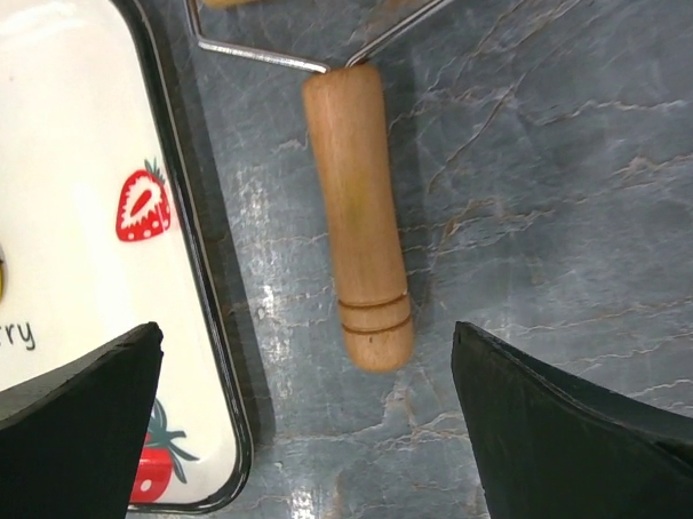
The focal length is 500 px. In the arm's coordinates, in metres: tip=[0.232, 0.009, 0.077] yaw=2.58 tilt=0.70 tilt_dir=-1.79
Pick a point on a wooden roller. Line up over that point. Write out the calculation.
Wooden roller: at (341, 92)
Going straight down, the gripper lands at: (339, 294)
Offset right in the image ≈ 0.003 m
Offset up in the image ≈ 0.073 m
Image right, in the arm's axes = (cos(yaw), sin(yaw)) = (cos(2.58), sin(2.58)) = (-0.846, 0.533)
Image up, in the arm's axes = (-sin(yaw), cos(yaw)) = (-0.533, -0.846)
Move = offset right × image right + offset up × image up = 0.003 × (-0.846, 0.533) + 0.073 × (-0.533, -0.846) = (-0.041, -0.060) m
Target = tip + move = (0.232, 0.009) + (-0.041, -0.060) = (0.191, -0.051) m
Distance to move = √((-0.041)² + (-0.060)²) = 0.073 m
Lined up before the move (within 0.02 m)? 0.073 ≥ 0.02, so no
